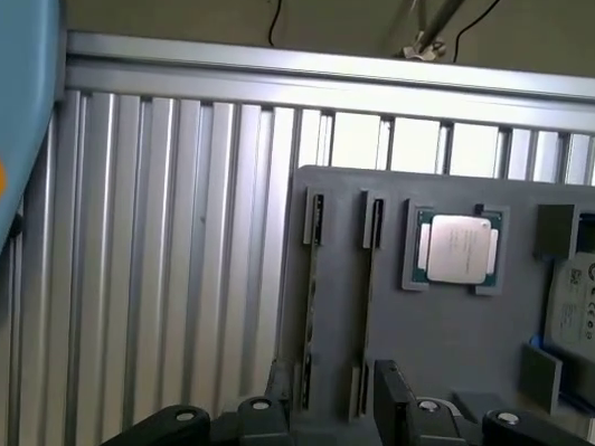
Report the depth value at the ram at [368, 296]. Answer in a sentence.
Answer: The ram at [368, 296] lies at roughly 11.2 inches from the camera.
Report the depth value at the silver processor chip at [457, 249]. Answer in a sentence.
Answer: The silver processor chip at [457, 249] lies at roughly 10.8 inches from the camera.
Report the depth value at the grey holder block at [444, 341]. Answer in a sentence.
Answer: The grey holder block at [444, 341] lies at roughly 11.4 inches from the camera.
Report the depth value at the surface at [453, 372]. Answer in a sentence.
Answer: The surface at [453, 372] lies at roughly 11.4 inches from the camera.
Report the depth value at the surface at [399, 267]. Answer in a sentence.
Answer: The surface at [399, 267] lies at roughly 11.3 inches from the camera.
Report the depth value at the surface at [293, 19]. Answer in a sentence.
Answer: The surface at [293, 19] lies at roughly 43.2 inches from the camera.
